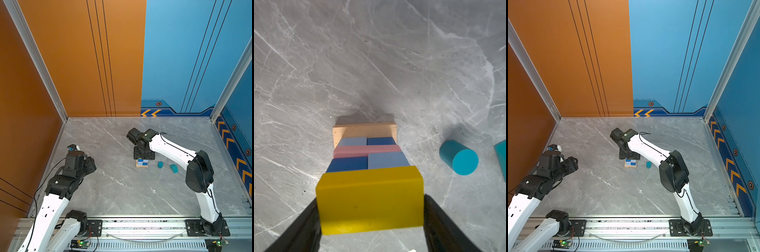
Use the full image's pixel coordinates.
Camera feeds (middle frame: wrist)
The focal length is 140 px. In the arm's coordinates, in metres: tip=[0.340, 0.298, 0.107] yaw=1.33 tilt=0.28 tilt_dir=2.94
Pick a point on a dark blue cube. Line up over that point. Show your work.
Dark blue cube: at (380, 141)
Where the gripper would land: (371, 203)
Gap right in the image ≈ 0.010 m
Gap up in the image ≈ 0.020 m
Image right, in the arm's axes = (cos(yaw), sin(yaw)) = (cos(1.33), sin(1.33)) = (0.238, 0.971)
Image up, in the arm's axes = (-sin(yaw), cos(yaw)) = (-0.971, 0.238)
Move = gap right * image right + gap up * image up = 0.010 * (0.238, 0.971) + 0.020 * (-0.971, 0.238) = (-0.017, 0.014) m
New position = tip + move = (0.340, 0.298) + (-0.017, 0.014) = (0.323, 0.312) m
Length of the move = sqrt((-0.017)^2 + 0.014^2) = 0.022 m
Lined up already (within 0.02 m)? 0.022 >= 0.02, so no
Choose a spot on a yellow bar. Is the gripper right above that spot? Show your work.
Yellow bar: at (367, 185)
Where the gripper would land: (371, 203)
Gap right in the image ≈ -0.002 m
Gap up in the image ≈ 0.020 m
Image right, in the arm's axes = (cos(yaw), sin(yaw)) = (cos(1.33), sin(1.33)) = (0.238, 0.971)
Image up, in the arm's axes = (-sin(yaw), cos(yaw)) = (-0.971, 0.238)
Move = gap right * image right + gap up * image up = -0.002 * (0.238, 0.971) + 0.020 * (-0.971, 0.238) = (-0.020, 0.003) m
New position = tip + move = (0.340, 0.298) + (-0.020, 0.003) = (0.320, 0.301) m
Length of the move = sqrt((-0.020)^2 + 0.003^2) = 0.02022 m
Lined up (within 0.02 m)? 0.02022 >= 0.02, so no
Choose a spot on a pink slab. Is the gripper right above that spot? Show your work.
Pink slab: at (365, 150)
Where the gripper would land: (371, 203)
Gap right in the image ≈ -0.005 m
Gap up in the image ≈ 0.020 m
Image right, in the arm's axes = (cos(yaw), sin(yaw)) = (cos(1.33), sin(1.33)) = (0.238, 0.971)
Image up, in the arm's axes = (-sin(yaw), cos(yaw)) = (-0.971, 0.238)
Move = gap right * image right + gap up * image up = -0.005 * (0.238, 0.971) + 0.020 * (-0.971, 0.238) = (-0.021, 0.000) m
New position = tip + move = (0.340, 0.298) + (-0.021, 0.000) = (0.319, 0.298) m
Length of the move = sqrt((-0.021)^2 + 0.000^2) = 0.021 m
Lined up (within 0.02 m)? 0.021 >= 0.02, so no
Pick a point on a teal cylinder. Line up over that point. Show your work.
Teal cylinder: at (459, 158)
Where the gripper would land: (371, 203)
Gap right in the image ≈ 0.098 m
Gap up in the image ≈ 0.000 m
Image right, in the arm's axes = (cos(yaw), sin(yaw)) = (cos(1.33), sin(1.33)) = (0.238, 0.971)
Image up, in the arm's axes = (-sin(yaw), cos(yaw)) = (-0.971, 0.238)
Move = gap right * image right + gap up * image up = 0.098 * (0.238, 0.971) + 0.000 * (-0.971, 0.238) = (0.023, 0.095) m
New position = tip + move = (0.340, 0.298) + (0.023, 0.095) = (0.363, 0.393) m
Length of the move = sqrt(0.023^2 + 0.095^2) = 0.098 m
Lined up already (within 0.02 m)? 0.098 >= 0.02, so no
